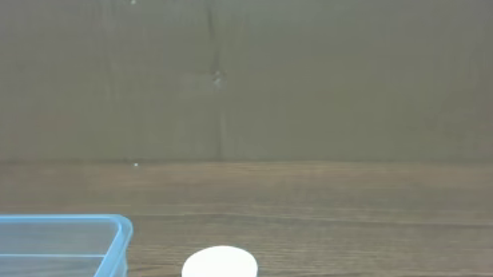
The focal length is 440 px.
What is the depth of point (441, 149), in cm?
60.0
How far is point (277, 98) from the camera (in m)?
0.593
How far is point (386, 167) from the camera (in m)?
0.597
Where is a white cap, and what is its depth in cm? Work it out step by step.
Location: (219, 269)
Endpoints: (182, 274), (255, 274)
Span in the image = 255 − 182 = 73 px
True span ≈ 3.3 cm
Depth = focal length × true span ÷ span in the image = 440 × 3.3 ÷ 73 = 19.9 cm
